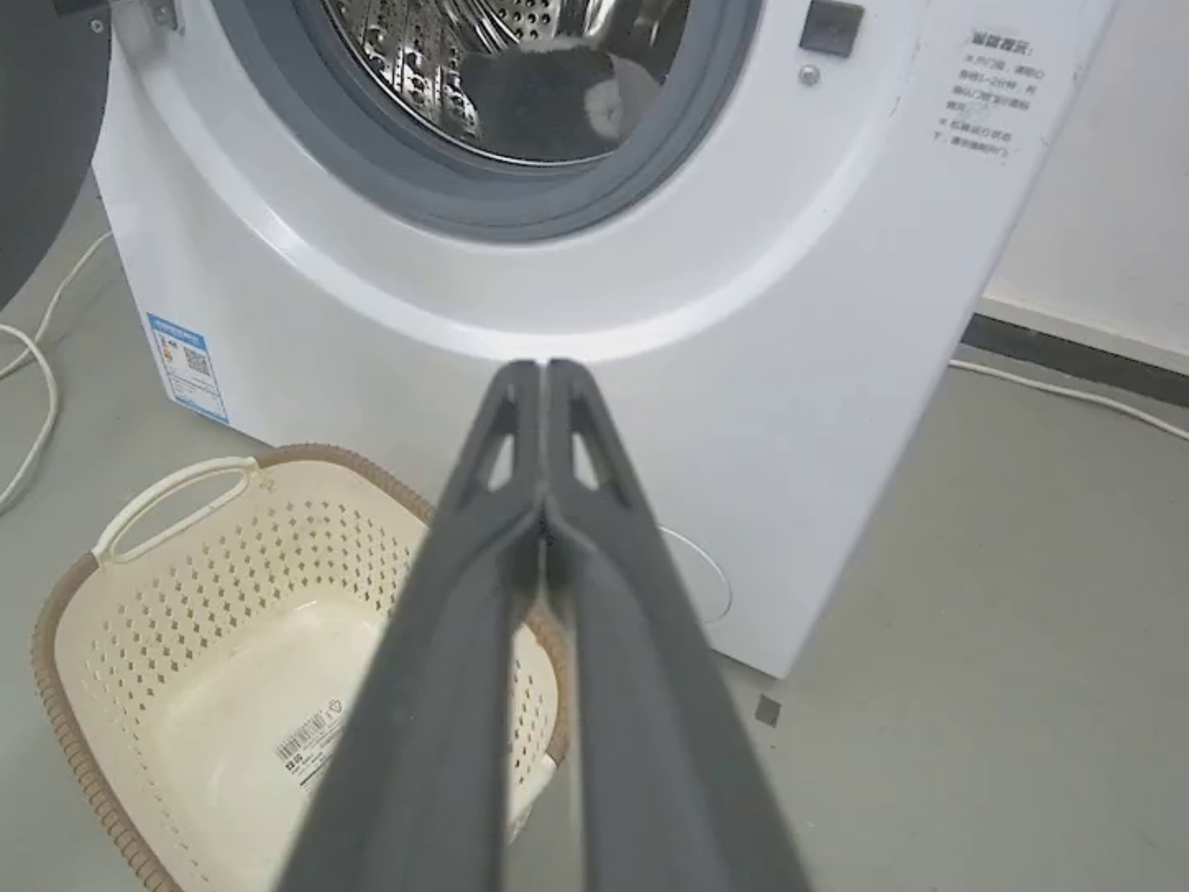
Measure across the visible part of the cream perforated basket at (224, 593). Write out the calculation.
Real size ~ 26.1 cm
Opposite edges: (117, 846), (286, 449)
Size in pixels = sqrt((286 - 117)**2 + (846 - 449)**2) = 431 px
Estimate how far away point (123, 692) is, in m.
0.535
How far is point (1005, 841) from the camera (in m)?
0.539
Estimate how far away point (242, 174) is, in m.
0.579
